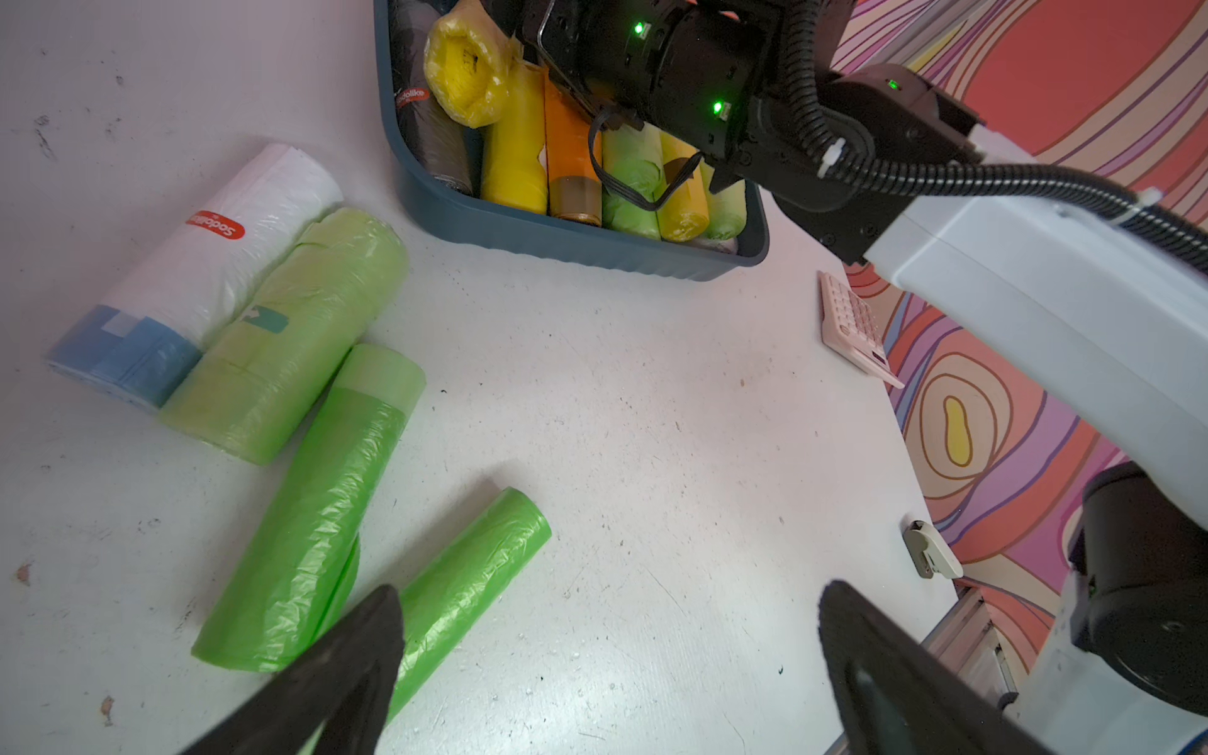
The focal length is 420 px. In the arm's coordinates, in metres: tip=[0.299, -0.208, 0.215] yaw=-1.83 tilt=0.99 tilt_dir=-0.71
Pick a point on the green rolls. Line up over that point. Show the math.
Green rolls: at (469, 582)
Where the gripper would land: (436, 578)
Gap right in the image ≈ 0.017 m
Gap up in the image ≈ -0.002 m
Image right, in the arm's axes = (cos(yaw), sin(yaw)) = (cos(-1.83), sin(-1.83)) = (-0.256, -0.967)
Image up, in the arm's axes = (-sin(yaw), cos(yaw)) = (0.967, -0.256)
Move = gap right × image right + gap up × image up = 0.017 × (-0.256, -0.967) + (-0.002) × (0.967, -0.256) = (-0.006, -0.016) m
New position = tip + move = (0.299, -0.208) + (-0.006, -0.016) = (0.293, -0.224) m
Distance to move = √((-0.006)² + (-0.016)²) = 0.017 m
Lined up already (within 0.02 m)? 0.017 < 0.02, so yes
